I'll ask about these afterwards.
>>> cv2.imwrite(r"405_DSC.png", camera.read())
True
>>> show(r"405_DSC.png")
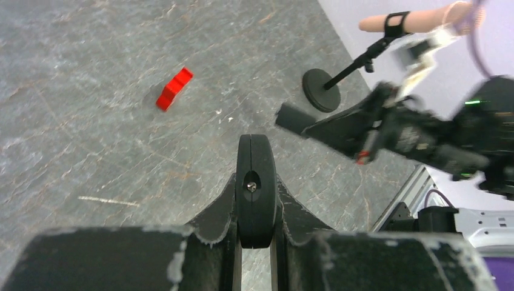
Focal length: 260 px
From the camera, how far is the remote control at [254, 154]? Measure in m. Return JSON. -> {"value_m": 0.088}
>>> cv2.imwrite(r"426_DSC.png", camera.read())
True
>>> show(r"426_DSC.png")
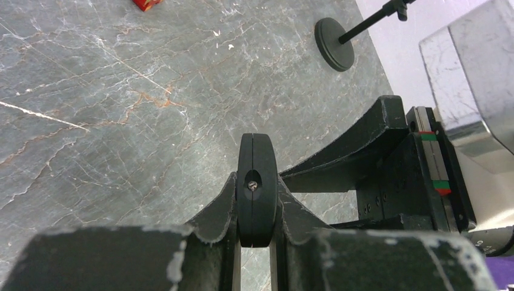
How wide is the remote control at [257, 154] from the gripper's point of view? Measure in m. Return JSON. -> {"value_m": 0.013}
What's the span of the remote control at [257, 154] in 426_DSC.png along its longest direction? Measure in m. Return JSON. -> {"value_m": 0.039}
